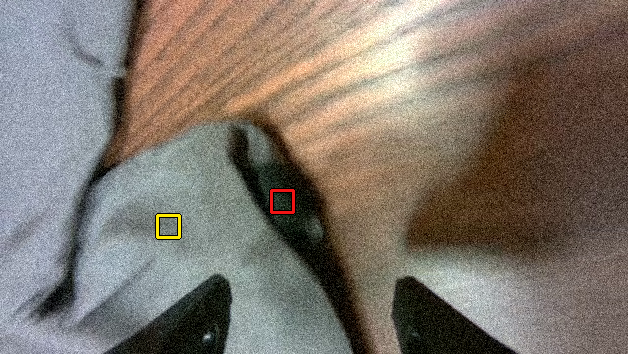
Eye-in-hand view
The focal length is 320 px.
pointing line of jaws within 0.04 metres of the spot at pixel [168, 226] Nope.
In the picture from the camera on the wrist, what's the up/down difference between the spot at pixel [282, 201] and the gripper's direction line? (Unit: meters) 0.012 metres up.
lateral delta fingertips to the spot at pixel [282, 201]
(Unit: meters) 0.011 metres to the left.
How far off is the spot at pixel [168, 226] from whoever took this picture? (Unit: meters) 0.149 metres.
